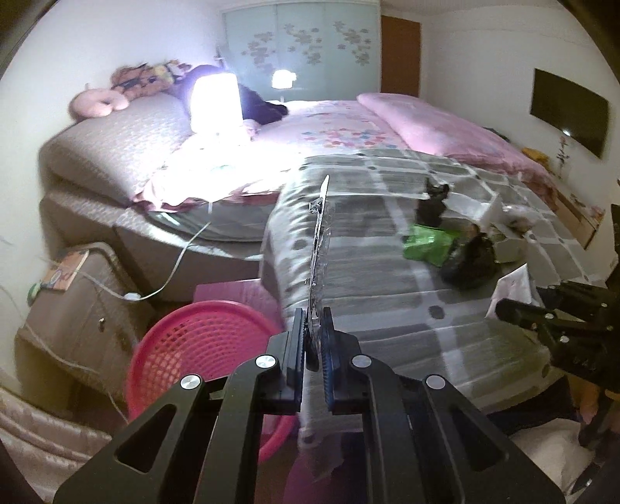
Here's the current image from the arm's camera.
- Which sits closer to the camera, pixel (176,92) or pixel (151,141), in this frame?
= pixel (151,141)
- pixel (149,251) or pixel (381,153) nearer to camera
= pixel (381,153)
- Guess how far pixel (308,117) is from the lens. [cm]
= 136.7
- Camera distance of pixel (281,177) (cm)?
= 72.0
